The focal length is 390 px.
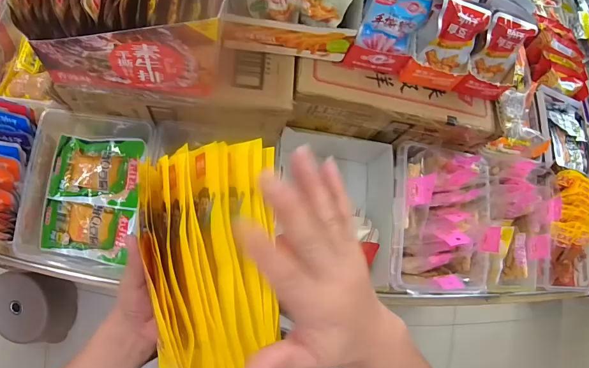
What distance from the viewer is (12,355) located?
92.0 centimetres

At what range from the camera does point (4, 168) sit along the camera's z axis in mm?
378

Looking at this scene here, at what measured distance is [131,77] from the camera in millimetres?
350

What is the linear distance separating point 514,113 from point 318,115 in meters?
0.347

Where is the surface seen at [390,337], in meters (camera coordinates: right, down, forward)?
(0.078, 0.119, 0.283)

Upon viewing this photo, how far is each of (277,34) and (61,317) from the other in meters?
1.049

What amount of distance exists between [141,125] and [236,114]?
126 mm

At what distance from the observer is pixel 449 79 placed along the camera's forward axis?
0.436 meters

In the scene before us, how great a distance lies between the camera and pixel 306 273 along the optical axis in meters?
0.218

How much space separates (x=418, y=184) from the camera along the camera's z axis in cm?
48.7

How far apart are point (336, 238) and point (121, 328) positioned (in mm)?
235

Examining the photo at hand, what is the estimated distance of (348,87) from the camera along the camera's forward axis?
1.445 feet

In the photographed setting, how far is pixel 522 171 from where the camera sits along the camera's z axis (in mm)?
559

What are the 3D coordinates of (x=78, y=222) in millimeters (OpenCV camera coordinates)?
(-283, 56, 464)

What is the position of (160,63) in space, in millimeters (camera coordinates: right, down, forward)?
(-120, -110, 329)

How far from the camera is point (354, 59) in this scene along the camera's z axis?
434 mm
